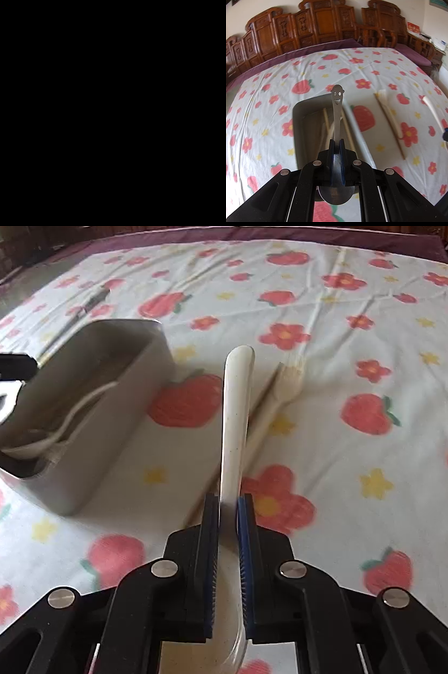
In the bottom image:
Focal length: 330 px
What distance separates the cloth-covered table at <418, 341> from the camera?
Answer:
Somewhere near 320 mm.
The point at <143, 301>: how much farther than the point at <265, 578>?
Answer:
By about 397 mm.
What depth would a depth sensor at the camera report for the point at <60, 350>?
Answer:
Depth: 325 mm.
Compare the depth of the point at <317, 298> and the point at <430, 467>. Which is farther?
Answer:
It's the point at <317, 298>.
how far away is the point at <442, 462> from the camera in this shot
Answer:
Close to 225 mm.
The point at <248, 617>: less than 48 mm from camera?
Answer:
No
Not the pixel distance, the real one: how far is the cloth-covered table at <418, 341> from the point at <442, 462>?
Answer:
Close to 172 mm.
